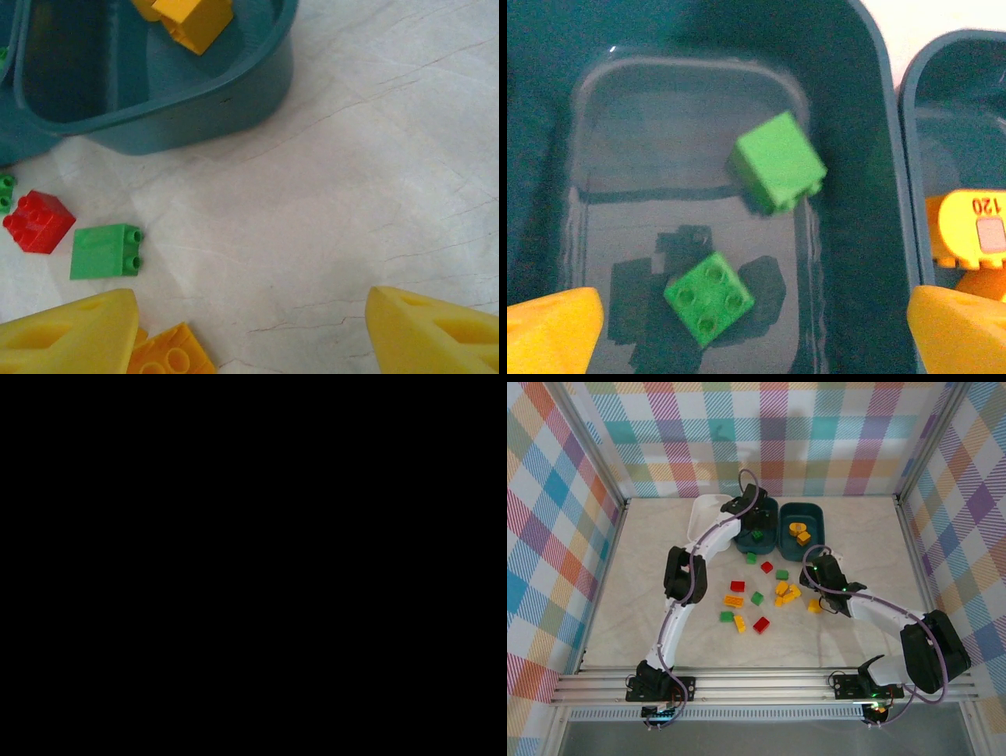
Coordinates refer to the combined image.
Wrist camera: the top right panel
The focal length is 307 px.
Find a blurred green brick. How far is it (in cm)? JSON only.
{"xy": [777, 161], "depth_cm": 15.0}
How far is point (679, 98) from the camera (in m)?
0.176
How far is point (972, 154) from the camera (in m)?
0.212
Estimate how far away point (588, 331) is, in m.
0.086
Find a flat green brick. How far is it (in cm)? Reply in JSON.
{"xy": [708, 298], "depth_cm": 14.3}
